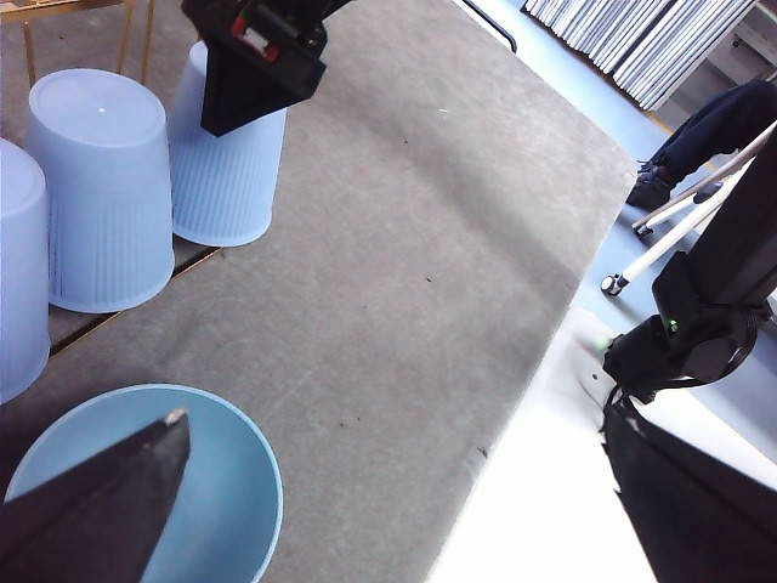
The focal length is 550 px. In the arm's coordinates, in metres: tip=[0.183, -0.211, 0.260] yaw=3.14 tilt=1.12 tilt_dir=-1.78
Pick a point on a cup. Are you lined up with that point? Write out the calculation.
Cup: pixel (222, 170)
Spot straight below the gripper: below the image
Gap right in the image ~ -0.063 m
Gap up in the image ~ 0.217 m
Image right, in the arm's axes = (cos(yaw), sin(yaw)) = (cos(3.14), sin(3.14)) = (-1.000, 0.002)
Image up, in the arm's axes = (-sin(yaw), cos(yaw)) = (-0.002, -1.000)
Move = gap right * image right + gap up * image up = -0.063 * (-1.000, 0.002) + 0.217 * (-0.002, -1.000) = (0.063, -0.217) m
Target = tip + move = (0.183, -0.211) + (0.063, -0.217) = (0.246, -0.428) m
Distance to move = sqrt(0.063**2 + (-0.217)**2) = 0.226 m
Lined up (within 0.02 m)? 0.226 >= 0.02, so no
